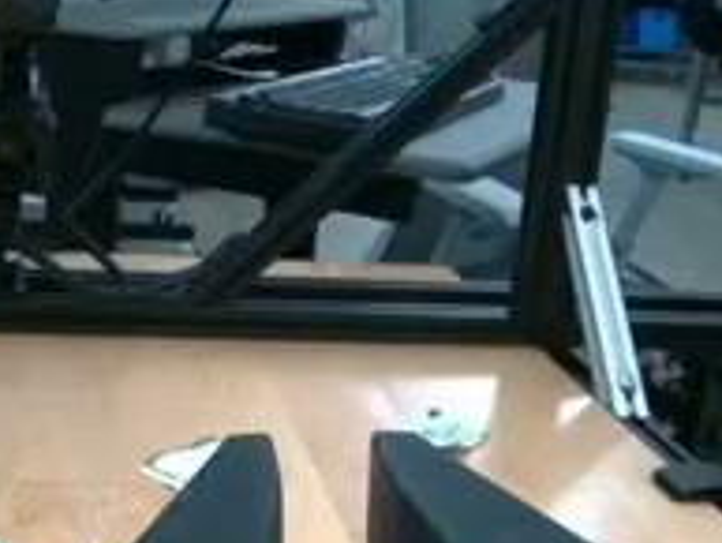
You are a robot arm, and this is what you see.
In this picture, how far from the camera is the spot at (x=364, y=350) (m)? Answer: 0.743 m.
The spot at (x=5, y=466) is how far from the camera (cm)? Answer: 53.6 cm.
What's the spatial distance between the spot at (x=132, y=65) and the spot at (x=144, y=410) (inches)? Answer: 22.0 in.
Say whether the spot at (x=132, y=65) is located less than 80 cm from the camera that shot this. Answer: Nope.
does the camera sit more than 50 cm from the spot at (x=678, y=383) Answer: Yep.
